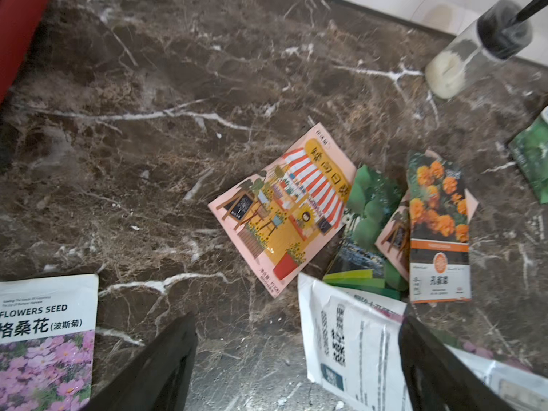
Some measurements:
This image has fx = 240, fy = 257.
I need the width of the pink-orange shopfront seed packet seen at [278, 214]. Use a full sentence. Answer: To grasp the pink-orange shopfront seed packet seen at [278, 214], the gripper must open about 10.8 cm.
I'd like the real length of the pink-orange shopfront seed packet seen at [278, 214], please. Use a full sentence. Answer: The longest measurement of the pink-orange shopfront seed packet seen at [278, 214] is around 17.1 cm.
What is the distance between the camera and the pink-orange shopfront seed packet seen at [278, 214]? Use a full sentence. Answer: The range from the camera to the pink-orange shopfront seed packet seen at [278, 214] is 27.1 cm.
